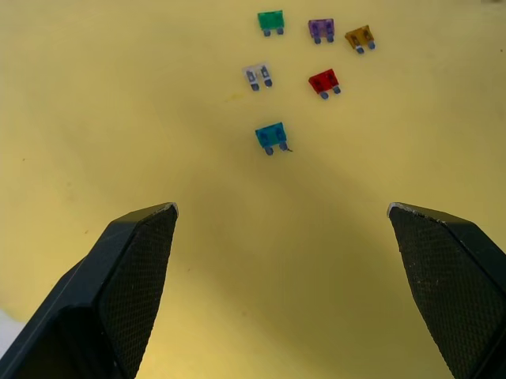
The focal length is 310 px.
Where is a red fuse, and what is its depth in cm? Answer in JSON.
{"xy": [324, 82], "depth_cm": 21.1}
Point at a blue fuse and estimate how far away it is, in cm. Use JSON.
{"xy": [271, 136], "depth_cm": 19.7}
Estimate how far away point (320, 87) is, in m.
0.212
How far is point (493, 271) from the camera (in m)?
0.061
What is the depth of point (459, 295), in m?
0.069
